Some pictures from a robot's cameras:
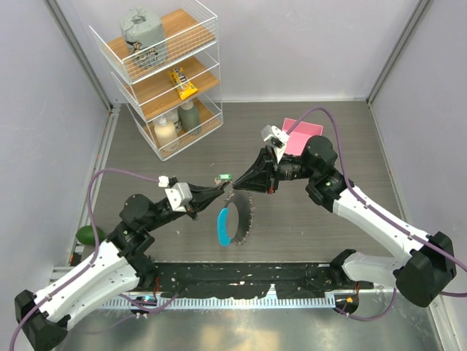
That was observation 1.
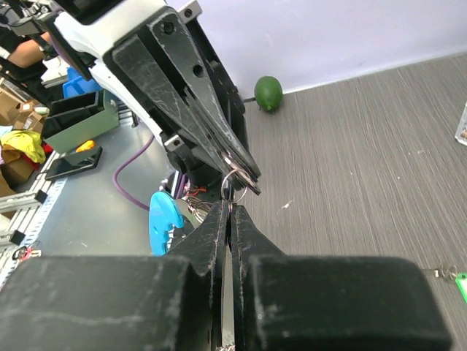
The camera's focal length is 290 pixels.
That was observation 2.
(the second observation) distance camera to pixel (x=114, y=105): 86 cm
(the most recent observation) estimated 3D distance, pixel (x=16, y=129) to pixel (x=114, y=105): 213 cm
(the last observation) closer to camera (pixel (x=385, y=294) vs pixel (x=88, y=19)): pixel (x=385, y=294)
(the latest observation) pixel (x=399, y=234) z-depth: 41 cm
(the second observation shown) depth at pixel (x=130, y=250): 54 cm
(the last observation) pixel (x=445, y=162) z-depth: 45 cm
